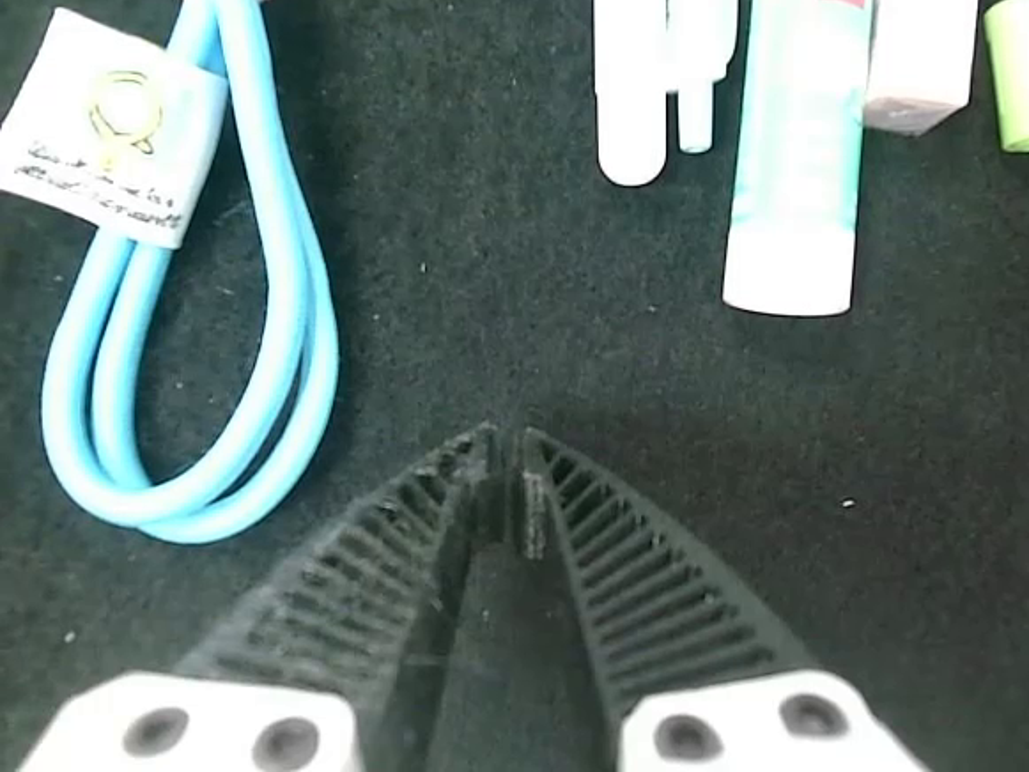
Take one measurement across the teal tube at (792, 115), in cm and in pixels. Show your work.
Actual size ≈ 2.0 cm
Endpoints: (743, 111), (861, 121)
Size in pixels = √((861 − 743)² + (121 − 111)²) = 118 px
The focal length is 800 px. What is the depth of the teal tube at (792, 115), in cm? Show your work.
Depth = focal length × actual size / size in pixels = 800 × 2.0 / 118 = 13.6 cm
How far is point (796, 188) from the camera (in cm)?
13.4
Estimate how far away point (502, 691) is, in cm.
14.4
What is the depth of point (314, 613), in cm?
9.1
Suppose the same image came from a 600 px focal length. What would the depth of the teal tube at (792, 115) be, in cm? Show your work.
Depth = focal length × actual size / size in pixels = 600 × 2.0 / 118 = 10.2 cm
